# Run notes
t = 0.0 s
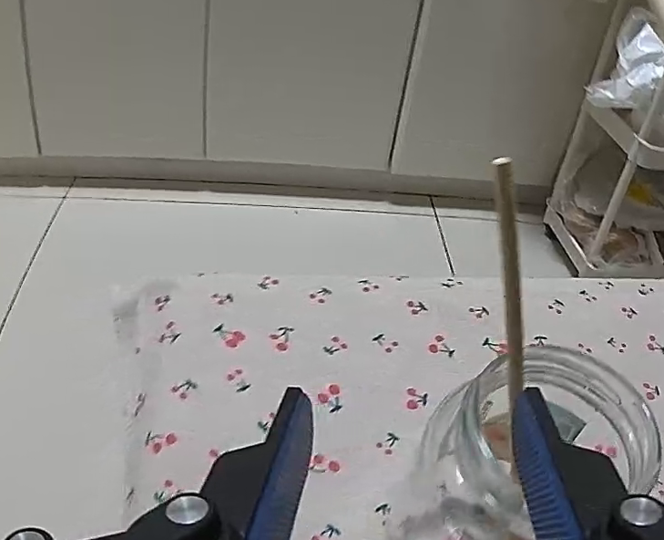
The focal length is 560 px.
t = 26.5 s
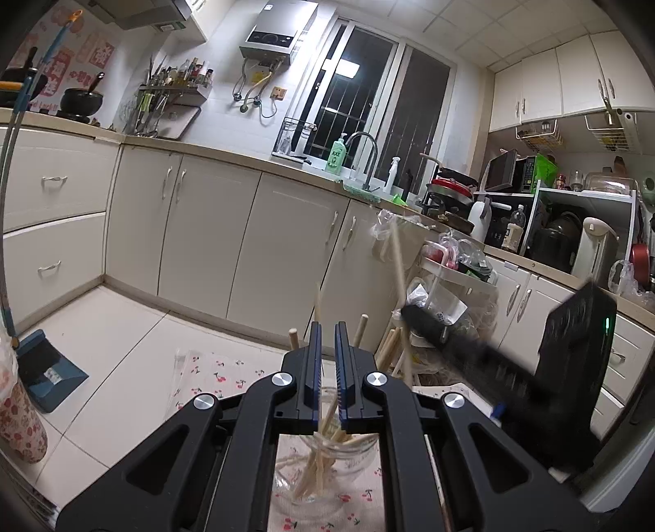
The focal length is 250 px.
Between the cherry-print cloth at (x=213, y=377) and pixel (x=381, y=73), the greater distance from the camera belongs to pixel (x=381, y=73).
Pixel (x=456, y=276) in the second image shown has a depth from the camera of eighty-three centimetres.
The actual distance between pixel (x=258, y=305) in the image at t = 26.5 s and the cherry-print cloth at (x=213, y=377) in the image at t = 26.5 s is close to eighty centimetres.
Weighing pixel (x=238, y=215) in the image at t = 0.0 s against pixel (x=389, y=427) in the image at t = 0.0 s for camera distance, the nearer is pixel (x=389, y=427) in the image at t = 0.0 s.
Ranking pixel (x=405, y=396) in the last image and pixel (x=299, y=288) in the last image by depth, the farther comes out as pixel (x=299, y=288) in the last image.
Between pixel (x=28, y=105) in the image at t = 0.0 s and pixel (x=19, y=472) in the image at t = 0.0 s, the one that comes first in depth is pixel (x=19, y=472) in the image at t = 0.0 s.
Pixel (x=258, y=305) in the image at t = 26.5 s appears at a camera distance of one hundred seven centimetres.
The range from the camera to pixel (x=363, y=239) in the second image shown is one hundred two centimetres.
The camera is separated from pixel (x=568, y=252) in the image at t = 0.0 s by one hundred four centimetres.
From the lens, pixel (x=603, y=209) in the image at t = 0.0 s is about ninety-six centimetres away.
